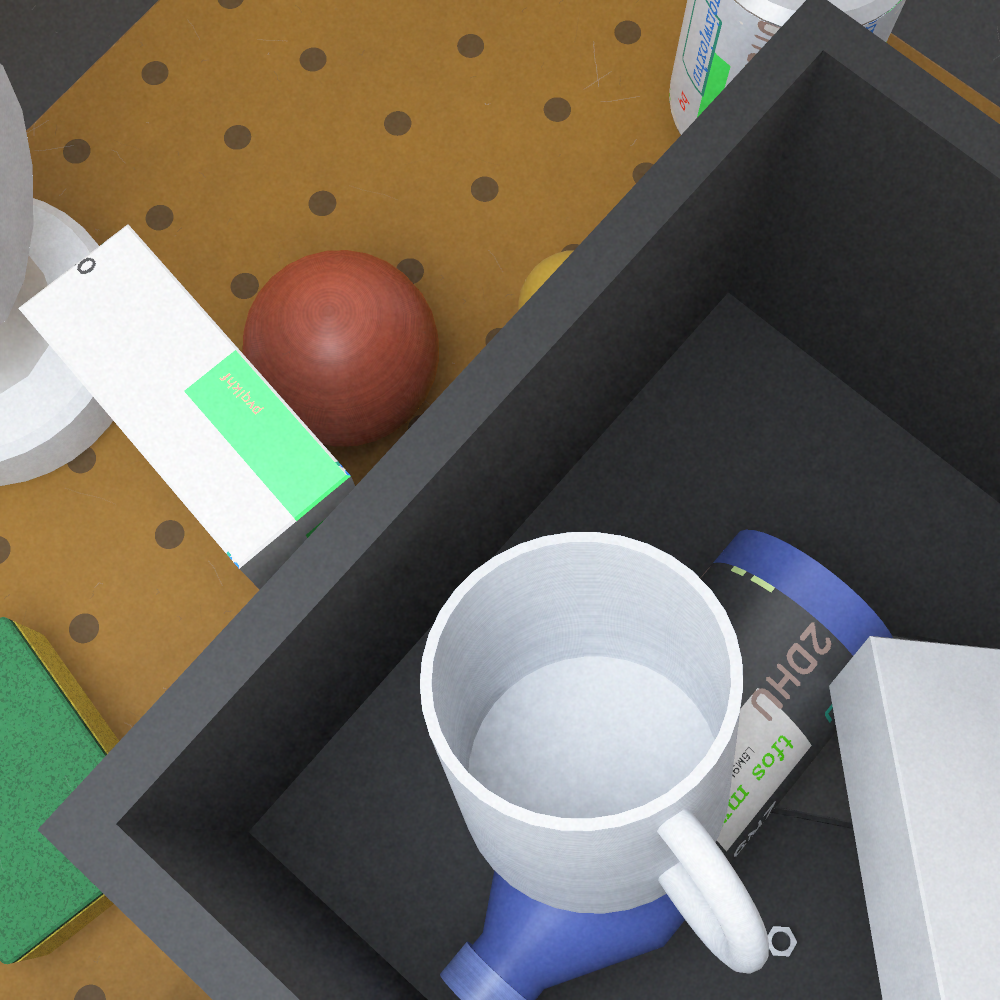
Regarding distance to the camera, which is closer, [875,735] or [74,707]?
[875,735]

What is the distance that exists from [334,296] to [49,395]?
0.379 feet

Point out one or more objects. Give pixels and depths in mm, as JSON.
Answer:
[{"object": "sponge", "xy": [33, 785], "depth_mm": 451}, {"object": "ball", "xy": [344, 344], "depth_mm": 458}]

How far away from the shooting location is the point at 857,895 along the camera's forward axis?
475mm

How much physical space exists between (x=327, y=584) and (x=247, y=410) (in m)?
0.053

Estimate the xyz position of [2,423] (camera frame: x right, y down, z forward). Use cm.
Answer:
(-18.0, -2.8, 48.7)

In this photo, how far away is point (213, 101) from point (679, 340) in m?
0.218

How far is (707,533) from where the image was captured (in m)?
0.508

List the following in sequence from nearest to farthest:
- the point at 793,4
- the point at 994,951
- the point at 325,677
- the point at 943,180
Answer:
the point at 994,951 < the point at 943,180 < the point at 325,677 < the point at 793,4

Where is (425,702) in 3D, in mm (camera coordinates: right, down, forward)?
(-19, 51, 343)

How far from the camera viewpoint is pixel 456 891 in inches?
18.76

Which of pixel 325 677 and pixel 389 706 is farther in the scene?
pixel 389 706

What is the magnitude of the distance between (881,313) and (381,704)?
22.4cm

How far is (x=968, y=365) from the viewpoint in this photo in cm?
44.7

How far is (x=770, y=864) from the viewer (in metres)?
0.478

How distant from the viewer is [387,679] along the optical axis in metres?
0.495

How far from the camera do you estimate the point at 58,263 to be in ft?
1.650

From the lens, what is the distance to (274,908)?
15.29 inches
